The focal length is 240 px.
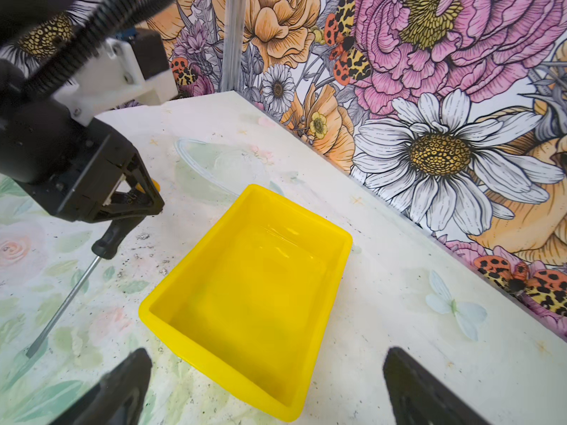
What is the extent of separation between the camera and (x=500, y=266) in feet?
1.626

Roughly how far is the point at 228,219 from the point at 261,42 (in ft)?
1.972

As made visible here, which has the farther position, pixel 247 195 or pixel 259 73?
pixel 259 73

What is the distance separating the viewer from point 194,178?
0.469m

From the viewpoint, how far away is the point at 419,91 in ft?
1.582

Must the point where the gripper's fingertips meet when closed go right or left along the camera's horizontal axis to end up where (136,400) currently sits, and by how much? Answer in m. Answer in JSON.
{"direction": "left", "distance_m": 0.043}

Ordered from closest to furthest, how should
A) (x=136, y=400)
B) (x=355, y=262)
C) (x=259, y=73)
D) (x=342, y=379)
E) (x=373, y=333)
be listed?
1. (x=136, y=400)
2. (x=342, y=379)
3. (x=373, y=333)
4. (x=355, y=262)
5. (x=259, y=73)

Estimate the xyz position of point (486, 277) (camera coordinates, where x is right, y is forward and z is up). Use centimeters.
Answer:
(42.1, 52.0, -12.7)

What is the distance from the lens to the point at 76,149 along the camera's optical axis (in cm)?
15.4

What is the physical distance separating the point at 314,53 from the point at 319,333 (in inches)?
23.53

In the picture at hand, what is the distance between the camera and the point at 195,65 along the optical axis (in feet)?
2.364

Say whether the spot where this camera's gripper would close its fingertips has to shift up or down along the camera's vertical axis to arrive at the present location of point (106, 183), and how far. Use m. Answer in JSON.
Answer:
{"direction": "up", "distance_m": 0.074}

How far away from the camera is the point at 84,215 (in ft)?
0.520

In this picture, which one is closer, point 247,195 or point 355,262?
point 247,195

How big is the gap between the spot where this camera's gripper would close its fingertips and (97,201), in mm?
158

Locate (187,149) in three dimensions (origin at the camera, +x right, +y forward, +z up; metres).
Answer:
(-0.216, 0.525, 0.130)

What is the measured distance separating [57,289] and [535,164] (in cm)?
72.1

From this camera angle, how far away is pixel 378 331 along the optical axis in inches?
13.98

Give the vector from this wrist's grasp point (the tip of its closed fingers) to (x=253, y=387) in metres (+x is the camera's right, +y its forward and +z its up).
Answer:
(-0.019, 0.112, -0.091)

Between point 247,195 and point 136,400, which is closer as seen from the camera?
point 136,400

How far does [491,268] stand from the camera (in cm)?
50.8

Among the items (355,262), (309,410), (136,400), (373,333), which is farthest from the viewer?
(355,262)

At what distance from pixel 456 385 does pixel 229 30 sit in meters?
0.921

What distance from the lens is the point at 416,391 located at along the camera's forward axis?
7.4 centimetres

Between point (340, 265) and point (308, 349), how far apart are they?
0.376 feet

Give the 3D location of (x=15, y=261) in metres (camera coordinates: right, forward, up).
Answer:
(-0.354, 0.287, -0.059)

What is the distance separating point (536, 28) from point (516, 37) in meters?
0.019
